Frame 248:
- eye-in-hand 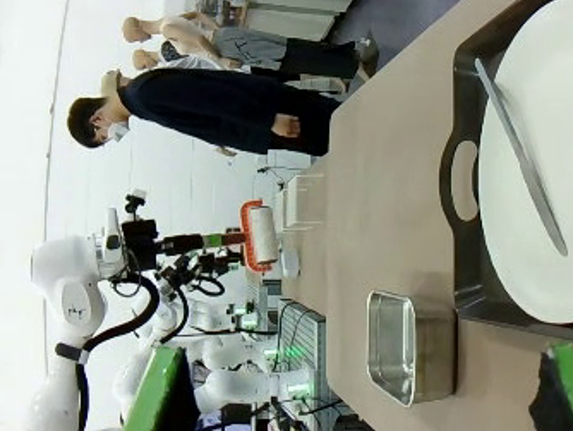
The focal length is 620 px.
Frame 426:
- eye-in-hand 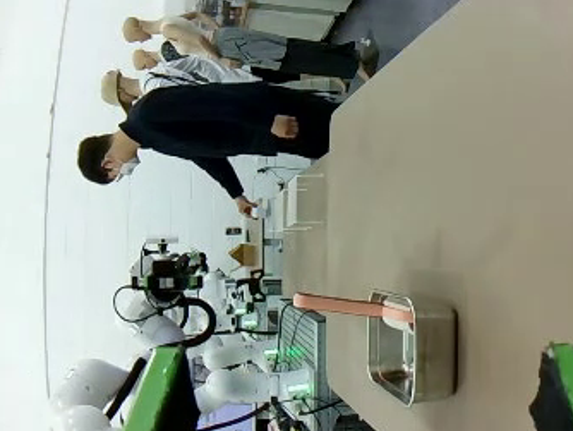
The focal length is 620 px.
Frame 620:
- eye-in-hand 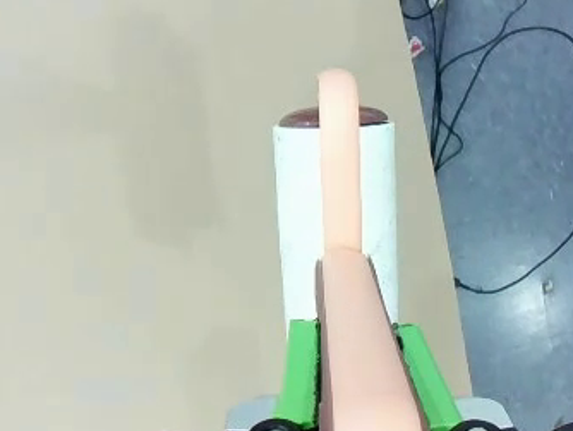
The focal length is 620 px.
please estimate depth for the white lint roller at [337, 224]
The camera is 18.4 cm from the white lint roller at [337, 224].

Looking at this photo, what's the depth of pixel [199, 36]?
Estimated at 39.7 cm.

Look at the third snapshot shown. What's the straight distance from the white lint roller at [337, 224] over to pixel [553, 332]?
Around 123.1 cm.

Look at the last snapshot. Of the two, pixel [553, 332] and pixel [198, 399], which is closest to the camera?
Pixel [198, 399].

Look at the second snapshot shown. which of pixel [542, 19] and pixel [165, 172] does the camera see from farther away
Pixel [165, 172] is the more distant one.

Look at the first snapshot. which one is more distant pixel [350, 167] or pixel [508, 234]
Pixel [350, 167], it's more distant.

